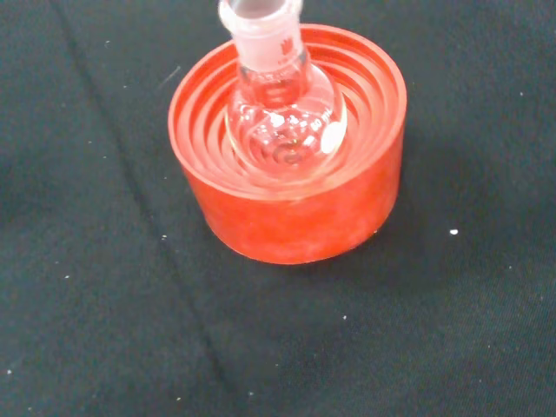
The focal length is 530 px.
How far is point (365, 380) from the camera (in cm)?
19.1
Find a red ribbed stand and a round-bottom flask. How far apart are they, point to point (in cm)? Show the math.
Red ribbed stand: at (309, 221), depth ≈ 19.7 cm
Round-bottom flask: at (287, 113), depth ≈ 19.5 cm
Gap in the image plane ≈ 4.1 cm
Depth gap = 19.7 − 19.5 = 0.2 cm
Total distance = √(gap in the image plane² + depth gap²) = √(4.1² + 0.2²) = 4.1 cm
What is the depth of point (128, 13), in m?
0.337
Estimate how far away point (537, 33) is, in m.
0.281
